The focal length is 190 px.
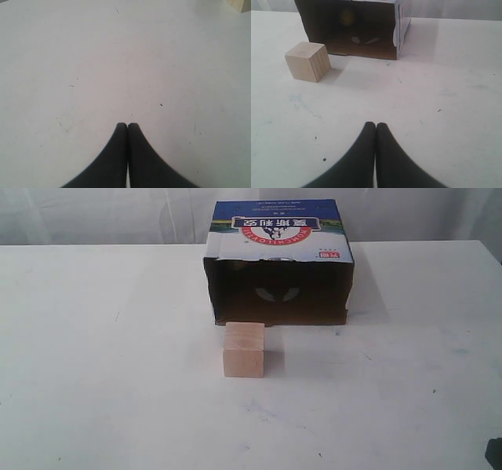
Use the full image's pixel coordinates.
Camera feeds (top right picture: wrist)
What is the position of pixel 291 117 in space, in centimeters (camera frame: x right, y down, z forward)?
(-14.7, 5.5, 33.9)

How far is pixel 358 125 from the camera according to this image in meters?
0.32

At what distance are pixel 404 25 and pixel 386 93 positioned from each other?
22.1 cm

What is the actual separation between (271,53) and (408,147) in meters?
0.45

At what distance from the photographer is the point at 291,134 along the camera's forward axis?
310 millimetres

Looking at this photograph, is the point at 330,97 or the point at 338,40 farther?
the point at 338,40

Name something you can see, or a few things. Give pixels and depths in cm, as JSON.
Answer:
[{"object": "cube", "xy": [309, 60], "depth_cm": 37.9}, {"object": "box", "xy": [400, 24], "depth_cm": 45.6}, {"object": "yellow tennis ball", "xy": [346, 16], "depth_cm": 61.3}]

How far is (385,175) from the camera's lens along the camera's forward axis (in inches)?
2.58

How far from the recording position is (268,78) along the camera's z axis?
1.440ft

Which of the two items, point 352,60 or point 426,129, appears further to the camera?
point 352,60

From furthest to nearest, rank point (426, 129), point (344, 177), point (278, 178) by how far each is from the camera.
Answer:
point (426, 129) → point (278, 178) → point (344, 177)

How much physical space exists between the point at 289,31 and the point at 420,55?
445 mm

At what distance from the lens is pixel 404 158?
8.0 cm

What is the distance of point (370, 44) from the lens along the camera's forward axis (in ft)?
1.75

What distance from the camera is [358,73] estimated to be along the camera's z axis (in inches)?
17.08

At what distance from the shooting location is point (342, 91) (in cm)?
38.6

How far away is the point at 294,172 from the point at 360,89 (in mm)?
184

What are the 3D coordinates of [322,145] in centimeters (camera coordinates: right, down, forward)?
(-8.1, 8.9, 29.2)
